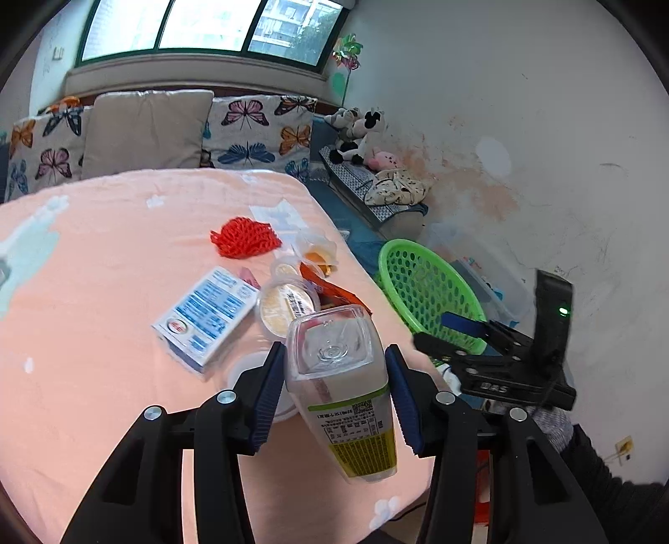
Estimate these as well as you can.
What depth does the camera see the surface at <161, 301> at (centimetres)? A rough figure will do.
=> approx. 25 cm
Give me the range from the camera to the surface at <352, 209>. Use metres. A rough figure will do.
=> approx. 1.28 m
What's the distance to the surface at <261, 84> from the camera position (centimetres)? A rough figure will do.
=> approx. 141 cm
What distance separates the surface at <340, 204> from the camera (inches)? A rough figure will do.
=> approx. 50 in
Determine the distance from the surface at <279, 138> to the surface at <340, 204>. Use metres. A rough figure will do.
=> approx. 0.46 m
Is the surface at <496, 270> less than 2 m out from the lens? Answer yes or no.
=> yes
